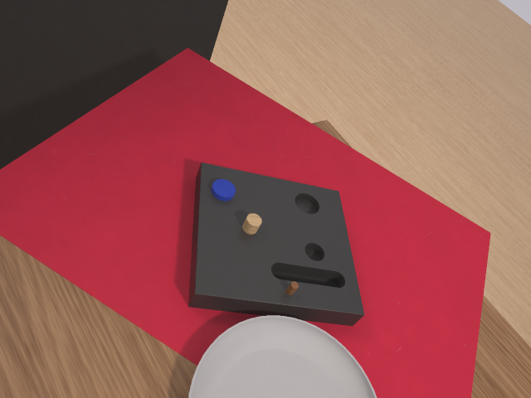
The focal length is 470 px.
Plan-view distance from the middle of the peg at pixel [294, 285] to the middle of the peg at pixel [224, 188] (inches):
5.7 in
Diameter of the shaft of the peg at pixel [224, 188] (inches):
1.1 in
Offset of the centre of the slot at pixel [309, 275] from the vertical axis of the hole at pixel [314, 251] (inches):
1.4 in
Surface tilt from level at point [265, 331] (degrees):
32°
